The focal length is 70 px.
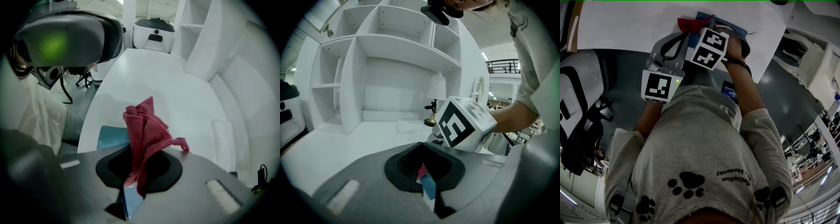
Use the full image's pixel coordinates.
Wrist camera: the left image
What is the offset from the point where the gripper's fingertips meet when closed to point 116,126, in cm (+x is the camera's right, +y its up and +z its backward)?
(-4.6, 1.8, -2.7)

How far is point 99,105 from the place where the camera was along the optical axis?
15.5 centimetres

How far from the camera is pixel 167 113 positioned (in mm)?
162

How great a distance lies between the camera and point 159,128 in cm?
9.0

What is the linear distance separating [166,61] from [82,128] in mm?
492

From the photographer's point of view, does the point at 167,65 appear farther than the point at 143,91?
Yes

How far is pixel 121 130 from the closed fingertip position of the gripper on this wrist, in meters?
0.04

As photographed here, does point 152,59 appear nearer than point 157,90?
No

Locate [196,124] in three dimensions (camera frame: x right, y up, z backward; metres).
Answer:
(0.157, -0.042, -0.156)

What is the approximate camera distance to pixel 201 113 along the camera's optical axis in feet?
0.57

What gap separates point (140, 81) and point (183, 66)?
33.3 cm

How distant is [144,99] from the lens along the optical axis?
6.89 inches

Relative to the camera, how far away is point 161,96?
0.617 feet

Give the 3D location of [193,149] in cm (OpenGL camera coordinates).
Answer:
(12.8, -9.8, -12.3)

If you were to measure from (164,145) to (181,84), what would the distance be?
0.25 m

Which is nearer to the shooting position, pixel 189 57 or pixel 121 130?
pixel 121 130

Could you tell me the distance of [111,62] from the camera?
0.72m

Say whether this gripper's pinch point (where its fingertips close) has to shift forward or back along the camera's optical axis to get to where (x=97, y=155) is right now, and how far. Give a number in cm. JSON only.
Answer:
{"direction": "back", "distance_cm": 5.4}

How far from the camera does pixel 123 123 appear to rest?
139 mm

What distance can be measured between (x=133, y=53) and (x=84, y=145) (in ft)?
1.64

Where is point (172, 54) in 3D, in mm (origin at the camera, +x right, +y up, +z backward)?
(257, 453, -421)

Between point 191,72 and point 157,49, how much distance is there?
66.6 cm

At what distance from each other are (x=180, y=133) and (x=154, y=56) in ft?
1.49

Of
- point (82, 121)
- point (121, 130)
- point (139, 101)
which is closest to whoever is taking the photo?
point (121, 130)

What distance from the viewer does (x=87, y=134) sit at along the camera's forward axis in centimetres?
11.9

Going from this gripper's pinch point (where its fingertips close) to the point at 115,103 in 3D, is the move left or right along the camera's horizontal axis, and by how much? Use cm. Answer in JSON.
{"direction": "left", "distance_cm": 5.8}

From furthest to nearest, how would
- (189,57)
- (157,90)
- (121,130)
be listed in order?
(189,57), (157,90), (121,130)
